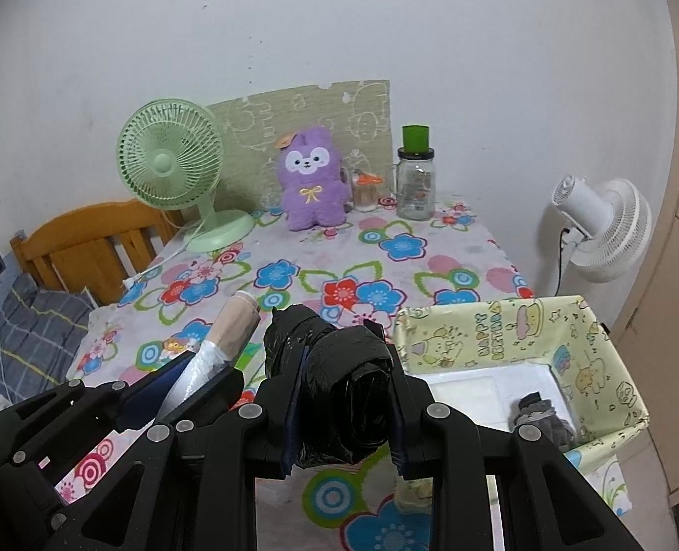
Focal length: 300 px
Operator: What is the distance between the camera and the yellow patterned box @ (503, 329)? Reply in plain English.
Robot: 256 millimetres, roughly.
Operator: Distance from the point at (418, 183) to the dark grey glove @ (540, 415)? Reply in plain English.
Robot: It's about 470 millimetres.
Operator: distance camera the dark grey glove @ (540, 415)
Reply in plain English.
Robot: Somewhere near 196 millimetres.
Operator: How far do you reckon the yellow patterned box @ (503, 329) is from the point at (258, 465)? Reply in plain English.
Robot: Roughly 260 millimetres.
